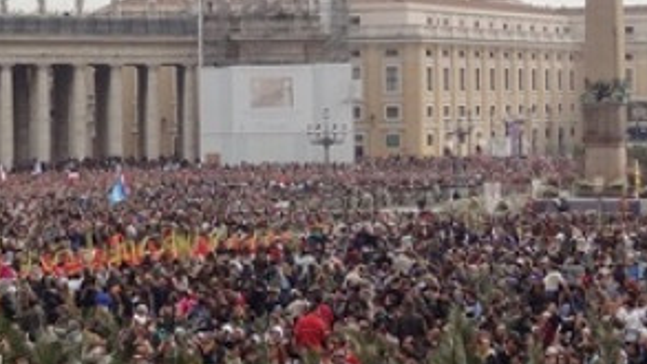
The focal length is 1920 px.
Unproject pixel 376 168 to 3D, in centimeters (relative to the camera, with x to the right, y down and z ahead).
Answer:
(219, -55, 7916)

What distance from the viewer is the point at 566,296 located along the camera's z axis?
2552cm

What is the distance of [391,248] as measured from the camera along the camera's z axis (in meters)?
34.9

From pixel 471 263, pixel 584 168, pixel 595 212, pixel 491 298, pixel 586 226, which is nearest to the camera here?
pixel 491 298

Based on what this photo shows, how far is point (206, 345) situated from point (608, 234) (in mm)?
16676

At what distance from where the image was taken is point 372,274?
2998cm

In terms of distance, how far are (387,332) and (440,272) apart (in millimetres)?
6804

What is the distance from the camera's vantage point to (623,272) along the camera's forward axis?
2880 cm

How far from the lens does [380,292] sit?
26.0 metres

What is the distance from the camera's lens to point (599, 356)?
20204mm

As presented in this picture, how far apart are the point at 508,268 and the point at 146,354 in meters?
11.1

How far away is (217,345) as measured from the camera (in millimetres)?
20428

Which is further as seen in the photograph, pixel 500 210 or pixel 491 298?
pixel 500 210

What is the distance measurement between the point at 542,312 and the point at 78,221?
1920 centimetres

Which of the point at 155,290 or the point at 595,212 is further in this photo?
the point at 595,212

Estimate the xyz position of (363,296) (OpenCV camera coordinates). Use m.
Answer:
(0.53, 1.53, 25.62)

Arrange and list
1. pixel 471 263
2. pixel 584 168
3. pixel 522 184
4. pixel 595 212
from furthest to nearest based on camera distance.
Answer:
pixel 522 184
pixel 584 168
pixel 595 212
pixel 471 263

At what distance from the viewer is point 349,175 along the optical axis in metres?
70.5

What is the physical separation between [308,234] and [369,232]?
287 cm

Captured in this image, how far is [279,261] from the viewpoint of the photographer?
3273cm

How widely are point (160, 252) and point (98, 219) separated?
670 cm

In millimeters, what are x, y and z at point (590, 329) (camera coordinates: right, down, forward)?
(3033, 1680, 21776)

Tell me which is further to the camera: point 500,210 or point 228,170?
point 228,170
